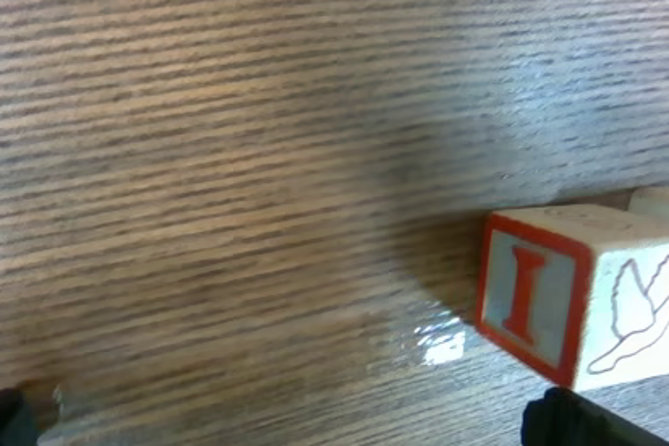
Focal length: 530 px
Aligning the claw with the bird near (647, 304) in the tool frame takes 68 millimetres right and 17 millimetres up.
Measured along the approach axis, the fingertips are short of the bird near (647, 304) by 11 millimetres.
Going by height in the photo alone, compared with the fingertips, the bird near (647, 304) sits higher.
